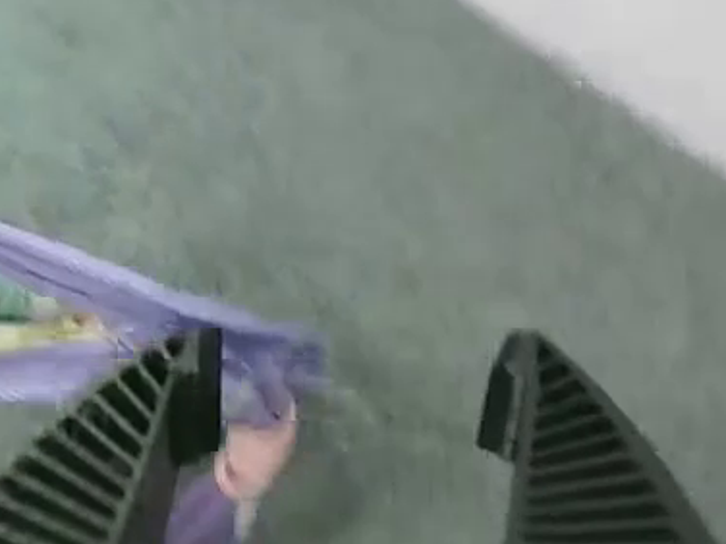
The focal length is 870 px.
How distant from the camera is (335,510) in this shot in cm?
37.2

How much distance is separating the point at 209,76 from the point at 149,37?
41 millimetres

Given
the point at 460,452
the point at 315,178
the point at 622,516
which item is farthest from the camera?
the point at 315,178

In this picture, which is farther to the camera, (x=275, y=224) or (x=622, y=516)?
(x=275, y=224)

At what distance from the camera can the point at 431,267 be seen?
43.2 cm

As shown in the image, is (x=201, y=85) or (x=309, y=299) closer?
(x=309, y=299)

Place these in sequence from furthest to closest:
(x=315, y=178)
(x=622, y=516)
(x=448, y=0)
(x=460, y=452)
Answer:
(x=448, y=0) → (x=315, y=178) → (x=460, y=452) → (x=622, y=516)

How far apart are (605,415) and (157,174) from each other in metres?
0.34

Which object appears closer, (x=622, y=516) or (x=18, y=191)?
(x=622, y=516)

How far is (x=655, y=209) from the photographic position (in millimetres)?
475

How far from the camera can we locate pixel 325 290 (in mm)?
415

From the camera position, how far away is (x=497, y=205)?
1.496 ft

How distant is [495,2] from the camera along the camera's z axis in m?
0.51

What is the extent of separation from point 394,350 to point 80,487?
317 mm

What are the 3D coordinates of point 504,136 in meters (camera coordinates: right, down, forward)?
(0.077, -0.074, 0.477)

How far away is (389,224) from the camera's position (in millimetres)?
438

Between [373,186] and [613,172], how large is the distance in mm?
134

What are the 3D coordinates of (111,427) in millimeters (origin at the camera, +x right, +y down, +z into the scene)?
(-31, 19, 108)

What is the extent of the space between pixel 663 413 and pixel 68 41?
35.0 centimetres

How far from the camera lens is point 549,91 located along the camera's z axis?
1.634 ft

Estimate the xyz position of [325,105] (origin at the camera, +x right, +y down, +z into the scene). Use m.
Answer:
(-0.020, -0.090, 0.462)

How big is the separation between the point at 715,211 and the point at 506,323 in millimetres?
143

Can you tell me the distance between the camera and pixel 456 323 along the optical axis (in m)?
0.42
